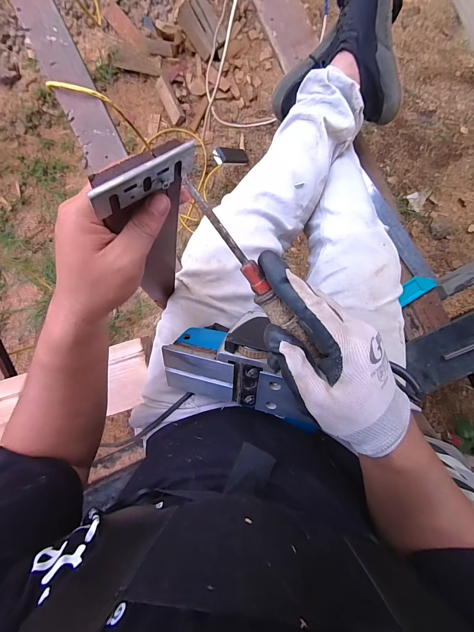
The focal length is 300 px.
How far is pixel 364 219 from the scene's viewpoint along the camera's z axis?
48.4 centimetres

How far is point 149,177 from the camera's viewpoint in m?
0.201

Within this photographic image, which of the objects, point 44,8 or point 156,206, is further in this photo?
point 44,8

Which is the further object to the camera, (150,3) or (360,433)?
(150,3)

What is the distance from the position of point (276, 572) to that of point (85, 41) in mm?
2193

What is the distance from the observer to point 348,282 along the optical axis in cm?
43.2

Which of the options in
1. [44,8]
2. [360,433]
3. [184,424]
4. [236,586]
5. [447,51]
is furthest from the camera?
[447,51]

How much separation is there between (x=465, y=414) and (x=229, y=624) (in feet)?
5.663

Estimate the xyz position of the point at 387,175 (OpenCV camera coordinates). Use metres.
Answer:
(0.710, -0.666, 1.424)

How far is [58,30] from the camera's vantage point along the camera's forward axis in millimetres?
701

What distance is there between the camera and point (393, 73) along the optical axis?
50.5 cm

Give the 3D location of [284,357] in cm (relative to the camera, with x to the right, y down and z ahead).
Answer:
(3.6, 3.1, 22.5)

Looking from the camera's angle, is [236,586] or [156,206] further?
[156,206]

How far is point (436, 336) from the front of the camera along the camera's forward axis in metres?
0.554

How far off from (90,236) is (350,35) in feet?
1.842

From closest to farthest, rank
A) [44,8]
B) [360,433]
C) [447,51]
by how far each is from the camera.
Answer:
[360,433], [44,8], [447,51]

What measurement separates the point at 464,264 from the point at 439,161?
502mm

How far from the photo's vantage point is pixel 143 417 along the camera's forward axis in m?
0.439

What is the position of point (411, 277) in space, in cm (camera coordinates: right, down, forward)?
(38.1, -8.4, 65.8)

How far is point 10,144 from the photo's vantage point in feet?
5.037

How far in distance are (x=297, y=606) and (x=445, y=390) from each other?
1.710 metres

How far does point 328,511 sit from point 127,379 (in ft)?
1.612

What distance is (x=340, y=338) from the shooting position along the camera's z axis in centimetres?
20.6
